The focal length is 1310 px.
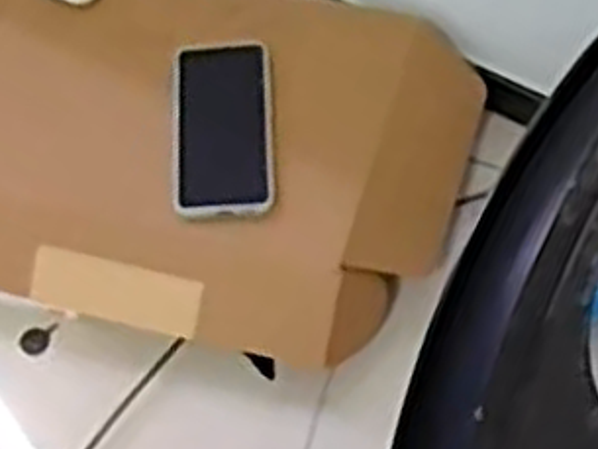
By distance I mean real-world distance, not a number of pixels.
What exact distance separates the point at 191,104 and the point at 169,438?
27.2 cm

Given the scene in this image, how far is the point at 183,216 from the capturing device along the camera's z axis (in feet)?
3.414

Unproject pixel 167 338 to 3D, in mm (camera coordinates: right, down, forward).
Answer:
(-107, 93, 1072)

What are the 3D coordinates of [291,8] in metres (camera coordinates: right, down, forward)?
(-0.006, -0.183, 1.128)

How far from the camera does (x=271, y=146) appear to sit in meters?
1.059

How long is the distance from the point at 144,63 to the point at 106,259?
17.4 centimetres

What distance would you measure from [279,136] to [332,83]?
0.065 meters

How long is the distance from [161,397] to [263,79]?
0.899ft

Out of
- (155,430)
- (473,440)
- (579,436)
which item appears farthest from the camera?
(155,430)

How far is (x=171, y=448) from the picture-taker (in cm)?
104.1

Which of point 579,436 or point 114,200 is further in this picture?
point 114,200

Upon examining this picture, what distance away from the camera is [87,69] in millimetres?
1125

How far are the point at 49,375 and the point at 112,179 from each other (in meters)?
0.170

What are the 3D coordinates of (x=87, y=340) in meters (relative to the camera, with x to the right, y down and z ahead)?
(-0.173, 0.095, 1.081)

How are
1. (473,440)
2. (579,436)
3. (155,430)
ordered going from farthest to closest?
(155,430), (579,436), (473,440)

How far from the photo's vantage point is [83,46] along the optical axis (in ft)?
3.750

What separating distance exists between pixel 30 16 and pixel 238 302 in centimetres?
32.0

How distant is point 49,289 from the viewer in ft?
3.505

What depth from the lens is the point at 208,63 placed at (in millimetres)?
1114

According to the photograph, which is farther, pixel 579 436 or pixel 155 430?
pixel 155 430

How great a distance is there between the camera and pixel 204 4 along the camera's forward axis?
1.146m

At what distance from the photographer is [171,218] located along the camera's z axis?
1044 mm

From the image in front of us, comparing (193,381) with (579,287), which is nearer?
(579,287)
